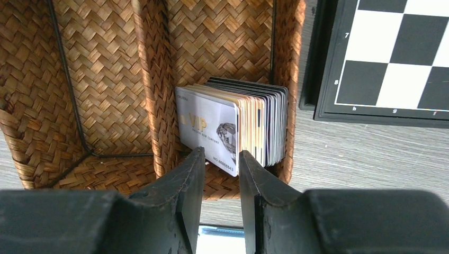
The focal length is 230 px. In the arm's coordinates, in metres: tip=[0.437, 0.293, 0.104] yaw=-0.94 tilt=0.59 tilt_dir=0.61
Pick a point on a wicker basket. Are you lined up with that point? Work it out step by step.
Wicker basket: at (92, 72)
Going straight down, the gripper lands at: (221, 142)
Offset right in the image ≈ -0.119 m
Offset up in the image ≈ 0.047 m
Image right, in the arm's axes = (cos(yaw), sin(yaw)) = (cos(-0.94), sin(-0.94)) = (0.590, -0.808)
Image up, in the arm's axes = (-sin(yaw), cos(yaw)) = (0.808, 0.590)
Move = offset right · image right + offset up · image up = -0.119 · (0.590, -0.808) + 0.047 · (0.808, 0.590) = (-0.032, 0.124) m
Target = tip + move = (0.437, 0.293) + (-0.032, 0.124) = (0.405, 0.417) m
Length of the move = √((-0.032)² + 0.124²) = 0.128 m
Lined up (within 0.02 m)? 0.128 ≥ 0.02, so no
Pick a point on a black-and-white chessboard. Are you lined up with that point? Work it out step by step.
Black-and-white chessboard: at (385, 83)
Going straight down, the gripper lands at: (221, 142)
Offset right in the image ≈ 0.134 m
Offset up in the image ≈ 0.042 m
Image right, in the arm's axes = (cos(yaw), sin(yaw)) = (cos(-0.94), sin(-0.94)) = (0.590, -0.808)
Image up, in the arm's axes = (-sin(yaw), cos(yaw)) = (0.808, 0.590)
Move = offset right · image right + offset up · image up = 0.134 · (0.590, -0.808) + 0.042 · (0.808, 0.590) = (0.113, -0.083) m
Target = tip + move = (0.437, 0.293) + (0.113, -0.083) = (0.550, 0.210) m
Length of the move = √(0.113² + (-0.083)²) = 0.140 m
Lined up (within 0.02 m)? 0.140 ≥ 0.02, so no
